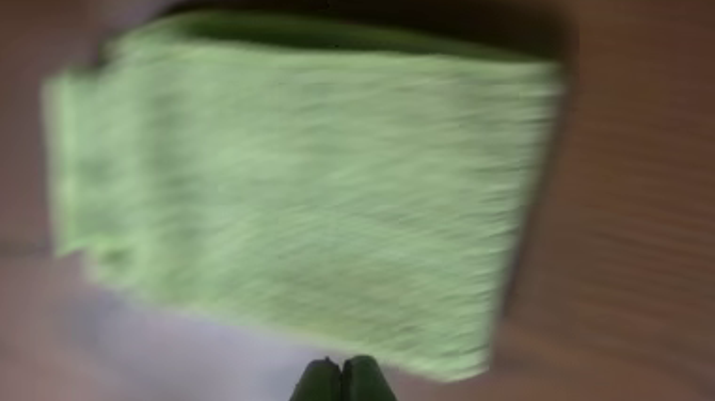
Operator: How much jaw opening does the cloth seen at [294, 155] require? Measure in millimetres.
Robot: 117
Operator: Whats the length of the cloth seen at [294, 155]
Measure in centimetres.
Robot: 18.0
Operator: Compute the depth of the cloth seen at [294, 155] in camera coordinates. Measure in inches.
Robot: 8.0
